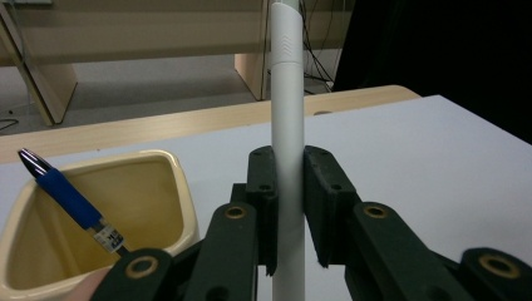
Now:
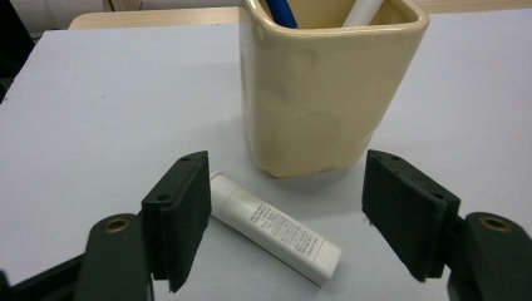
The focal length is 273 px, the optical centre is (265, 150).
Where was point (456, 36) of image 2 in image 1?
[332, 139]
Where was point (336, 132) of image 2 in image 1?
out of view
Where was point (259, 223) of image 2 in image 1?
out of view
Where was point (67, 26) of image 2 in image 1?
out of view
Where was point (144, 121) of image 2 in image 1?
out of view
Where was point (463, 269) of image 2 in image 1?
on the gripper
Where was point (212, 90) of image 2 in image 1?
hidden
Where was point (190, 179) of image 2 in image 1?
on the gripper
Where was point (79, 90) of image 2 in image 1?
out of view
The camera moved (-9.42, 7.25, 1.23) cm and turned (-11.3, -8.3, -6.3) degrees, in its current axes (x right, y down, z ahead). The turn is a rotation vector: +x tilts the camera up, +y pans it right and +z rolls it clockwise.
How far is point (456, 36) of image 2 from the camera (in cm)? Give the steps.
In image 1: (332, 139)
Lens distortion: small
With the camera's turn undone = (332, 139) rotated by (11.3, 8.3, 6.3) degrees = (382, 92)
Disparity in x = 382 - 456 = -74 px
Pixels from centre = 382 - 265 = 117 px
Depth = (focal length * move right - pixels from centre * move ahead) / disparity = (273 * (-9.42) - 117 * 1.23) / (-74) = (-2571.66 - 143.91) / (-74) = -2715.57 / (-74) = 36.7 cm
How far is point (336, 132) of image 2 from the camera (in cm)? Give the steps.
In image 1: out of view, so can't triangulate
Depth: about 16.0 cm
